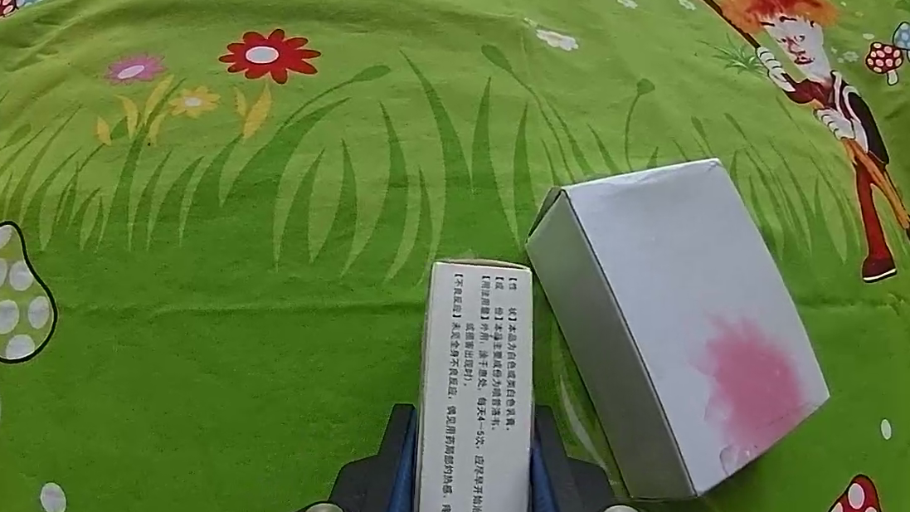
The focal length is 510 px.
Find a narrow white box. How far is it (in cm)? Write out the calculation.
Location: (474, 417)
Edge pixels: (418, 422), (532, 427)
Size in the image = sqrt((532 - 418)^2 + (427 - 422)^2) = 114 px
Physical size ≈ 2.4 cm
Depth = focal length * physical size / size in the image = 510 * 2.4 / 114 = 10.7 cm
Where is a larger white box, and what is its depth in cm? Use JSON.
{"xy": [677, 326], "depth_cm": 12.4}
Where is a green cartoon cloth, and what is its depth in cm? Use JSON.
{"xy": [229, 210], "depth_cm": 14.8}
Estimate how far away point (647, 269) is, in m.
0.128
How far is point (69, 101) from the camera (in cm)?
14.9
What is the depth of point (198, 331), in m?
0.132
